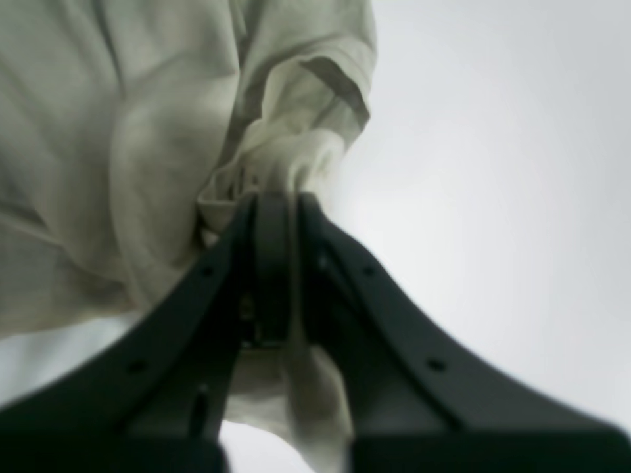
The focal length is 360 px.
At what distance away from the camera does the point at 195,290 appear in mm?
77

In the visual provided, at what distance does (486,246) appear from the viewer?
29.5cm

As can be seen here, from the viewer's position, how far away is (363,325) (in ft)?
0.244

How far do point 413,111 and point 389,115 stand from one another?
0.021m

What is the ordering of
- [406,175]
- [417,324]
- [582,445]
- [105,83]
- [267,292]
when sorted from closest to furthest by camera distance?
[582,445], [417,324], [267,292], [105,83], [406,175]

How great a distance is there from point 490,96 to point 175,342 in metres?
0.310

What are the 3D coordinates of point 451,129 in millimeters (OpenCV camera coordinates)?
(102, -81, 280)

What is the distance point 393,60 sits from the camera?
0.850 feet

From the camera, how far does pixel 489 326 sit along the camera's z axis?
29.7 cm

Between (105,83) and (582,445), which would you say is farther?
(105,83)

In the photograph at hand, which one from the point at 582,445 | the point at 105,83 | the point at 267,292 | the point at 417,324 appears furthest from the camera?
the point at 105,83

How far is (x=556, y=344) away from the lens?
32.5 cm

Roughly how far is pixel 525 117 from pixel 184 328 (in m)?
0.332

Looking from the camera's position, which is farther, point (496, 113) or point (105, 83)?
point (496, 113)

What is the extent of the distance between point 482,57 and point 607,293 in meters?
0.244

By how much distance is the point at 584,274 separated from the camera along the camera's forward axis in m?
0.338

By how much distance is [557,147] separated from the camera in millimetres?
323

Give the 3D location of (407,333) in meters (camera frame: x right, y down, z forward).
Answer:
(0.017, 0.018, 0.067)

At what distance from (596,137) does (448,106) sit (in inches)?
6.56

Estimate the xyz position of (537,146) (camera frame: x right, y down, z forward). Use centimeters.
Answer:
(18.4, -7.5, 31.4)

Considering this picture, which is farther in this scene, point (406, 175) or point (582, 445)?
point (406, 175)

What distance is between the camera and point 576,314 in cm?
33.5

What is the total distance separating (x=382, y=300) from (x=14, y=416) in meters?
0.063
